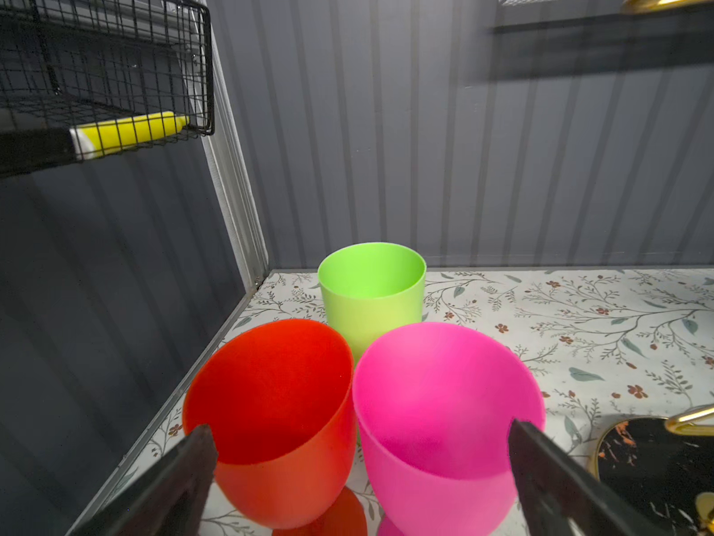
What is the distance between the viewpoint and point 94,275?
1.061 feet

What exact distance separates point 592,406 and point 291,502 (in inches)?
12.38

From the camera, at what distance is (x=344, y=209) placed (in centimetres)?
56.5

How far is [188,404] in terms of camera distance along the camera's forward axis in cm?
14.6

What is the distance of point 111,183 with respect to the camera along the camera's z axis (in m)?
0.341

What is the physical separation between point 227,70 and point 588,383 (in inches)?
25.12

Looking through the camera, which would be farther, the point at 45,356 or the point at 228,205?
the point at 228,205

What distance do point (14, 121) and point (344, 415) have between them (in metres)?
0.200

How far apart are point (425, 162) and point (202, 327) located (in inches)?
17.57

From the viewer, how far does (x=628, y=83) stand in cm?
41.3

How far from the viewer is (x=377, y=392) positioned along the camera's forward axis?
0.572ft

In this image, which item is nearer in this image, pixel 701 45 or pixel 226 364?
pixel 226 364

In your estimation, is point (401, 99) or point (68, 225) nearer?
point (68, 225)

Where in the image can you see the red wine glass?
(276, 418)

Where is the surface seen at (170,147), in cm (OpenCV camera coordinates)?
(-26.2, -15.8, 42.7)

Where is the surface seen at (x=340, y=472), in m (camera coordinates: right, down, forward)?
(-0.008, 0.094, 0.148)

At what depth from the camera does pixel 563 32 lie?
399 millimetres

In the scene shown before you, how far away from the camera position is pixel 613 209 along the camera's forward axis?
1.615 ft
